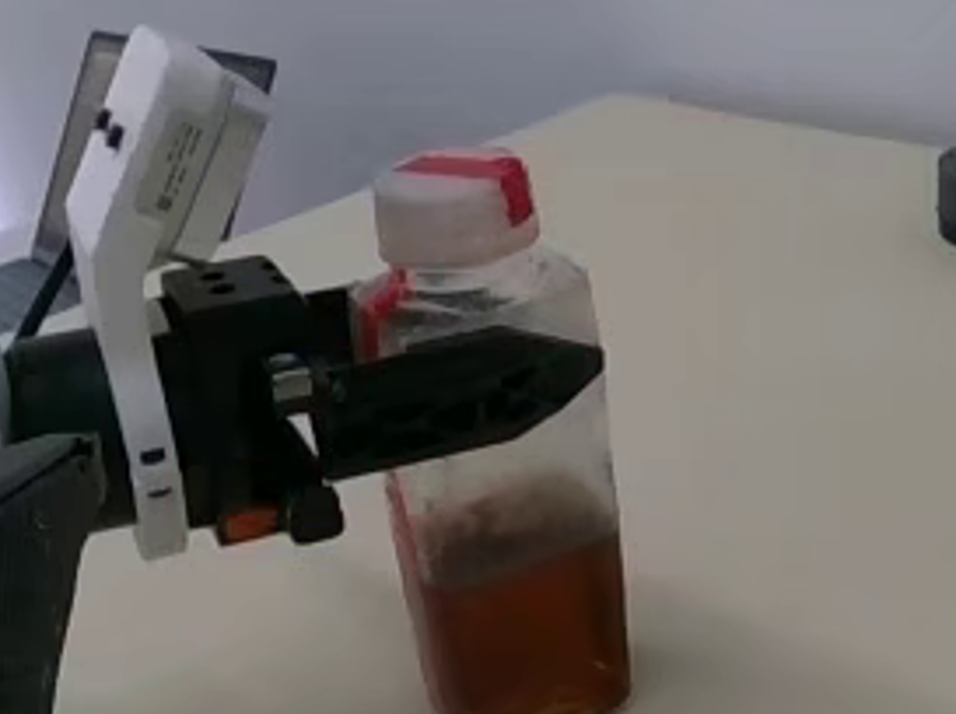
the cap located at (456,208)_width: 1.6 inches
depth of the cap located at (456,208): 13.2 inches
